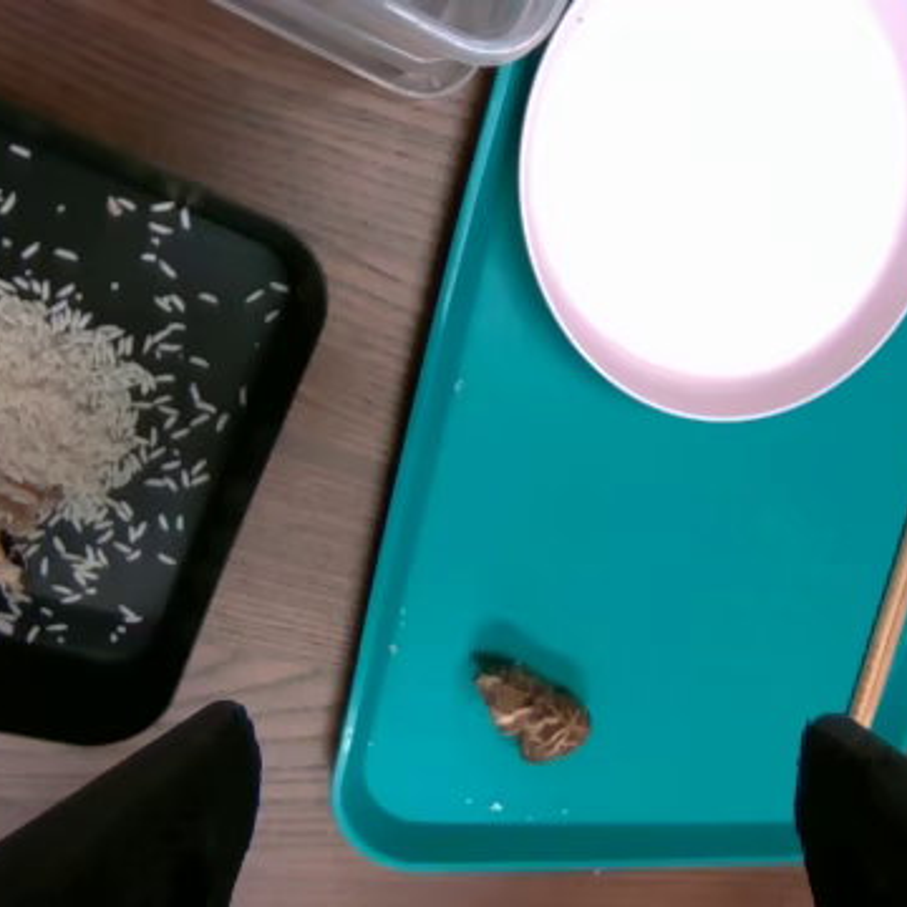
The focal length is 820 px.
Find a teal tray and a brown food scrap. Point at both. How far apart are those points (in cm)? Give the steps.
Teal tray: pixel (643, 550), depth ≈ 36.6 cm
Brown food scrap: pixel (537, 714), depth ≈ 34.1 cm
Difference in the image plane ≈ 8.1 cm
Depth difference = 36.6 - 34.1 = 2.5 cm
Total distance = √(difference in the image plane² + depth difference²) = √(8.1² + 2.5²) = 8.5 cm
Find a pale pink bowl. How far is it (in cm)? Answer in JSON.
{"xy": [739, 159], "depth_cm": 32.3}
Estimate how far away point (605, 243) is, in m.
0.31
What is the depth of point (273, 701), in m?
0.33
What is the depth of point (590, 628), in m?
0.37
